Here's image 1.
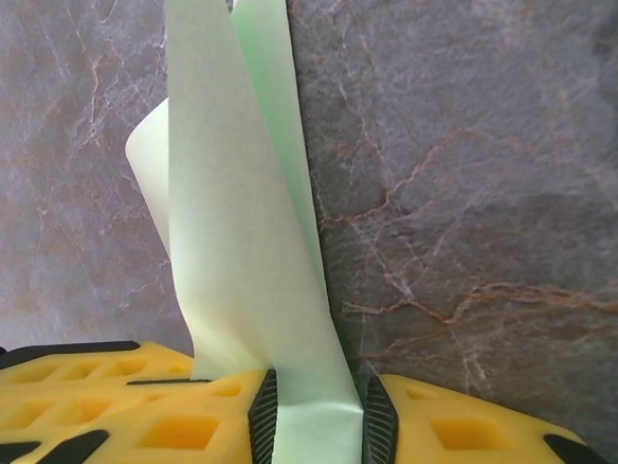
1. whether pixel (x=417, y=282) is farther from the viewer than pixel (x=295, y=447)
no
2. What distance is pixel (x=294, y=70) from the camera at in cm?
8.1
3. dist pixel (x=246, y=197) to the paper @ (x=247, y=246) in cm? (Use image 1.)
1.0
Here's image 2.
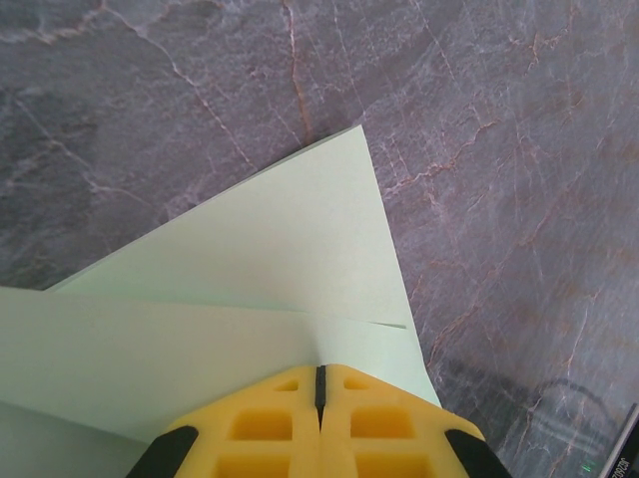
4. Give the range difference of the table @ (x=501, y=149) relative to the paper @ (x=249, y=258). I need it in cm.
5.8
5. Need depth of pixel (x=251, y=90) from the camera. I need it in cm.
7.5
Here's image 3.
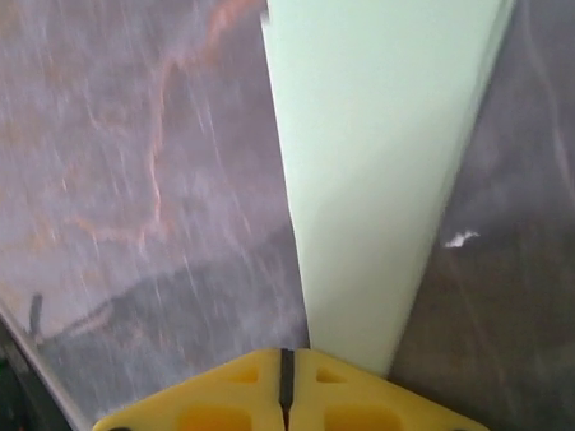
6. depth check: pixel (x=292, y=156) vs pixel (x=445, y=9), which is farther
pixel (x=292, y=156)
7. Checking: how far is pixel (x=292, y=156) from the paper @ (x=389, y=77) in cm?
2.4
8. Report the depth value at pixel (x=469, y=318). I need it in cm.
6.7
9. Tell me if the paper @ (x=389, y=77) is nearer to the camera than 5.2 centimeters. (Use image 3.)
no
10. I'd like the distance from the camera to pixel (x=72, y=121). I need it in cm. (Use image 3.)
17.1
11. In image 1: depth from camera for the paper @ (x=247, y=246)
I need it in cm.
8.2
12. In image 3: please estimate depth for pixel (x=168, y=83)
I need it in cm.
11.3
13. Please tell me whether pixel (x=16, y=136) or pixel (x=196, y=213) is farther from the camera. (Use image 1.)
pixel (x=16, y=136)
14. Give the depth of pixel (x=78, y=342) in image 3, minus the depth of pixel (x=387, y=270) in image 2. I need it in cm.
12.6
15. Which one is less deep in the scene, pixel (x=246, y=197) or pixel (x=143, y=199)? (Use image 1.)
pixel (x=246, y=197)
